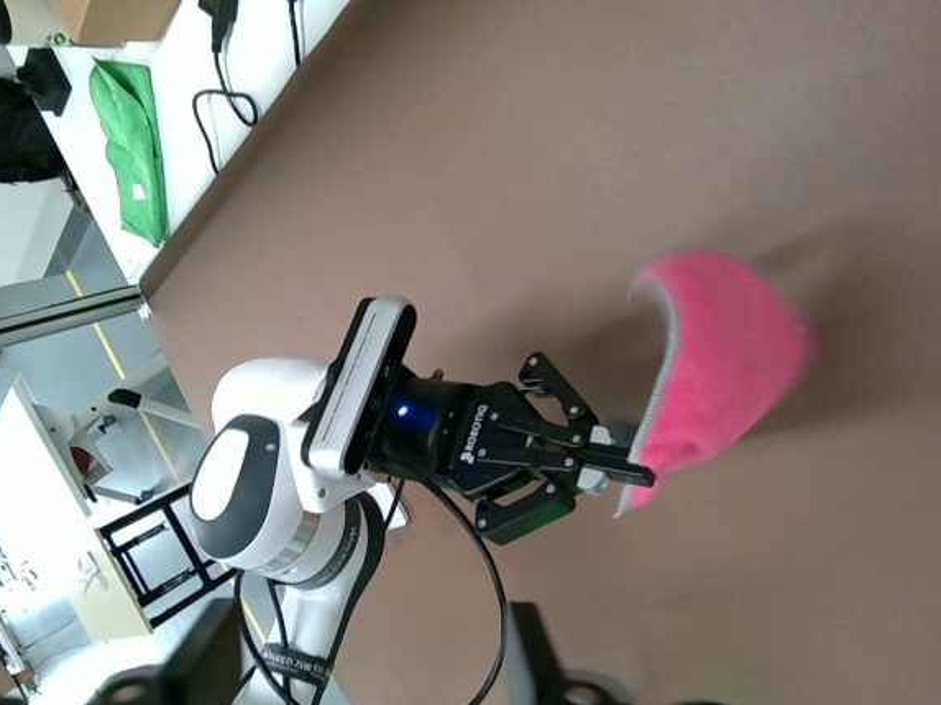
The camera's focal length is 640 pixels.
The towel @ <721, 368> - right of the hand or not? yes
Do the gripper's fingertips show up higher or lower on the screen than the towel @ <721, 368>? Lower.
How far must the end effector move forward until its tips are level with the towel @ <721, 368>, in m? Approximately 0.228 meters.
